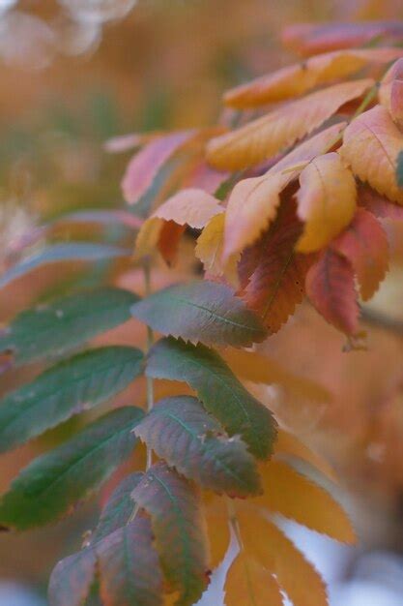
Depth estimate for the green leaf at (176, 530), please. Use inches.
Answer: 12.0 inches.
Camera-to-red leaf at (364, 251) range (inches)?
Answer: 12.1 inches.
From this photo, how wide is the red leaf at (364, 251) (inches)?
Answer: 0.5 inches.
